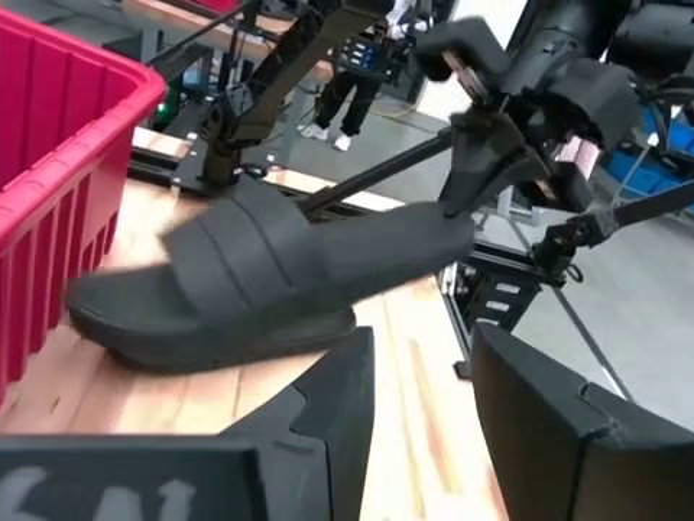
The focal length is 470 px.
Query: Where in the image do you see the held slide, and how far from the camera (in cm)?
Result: (236, 268), 32.7 centimetres
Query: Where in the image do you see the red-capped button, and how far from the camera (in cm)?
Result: There isn't a red-capped button in this view.
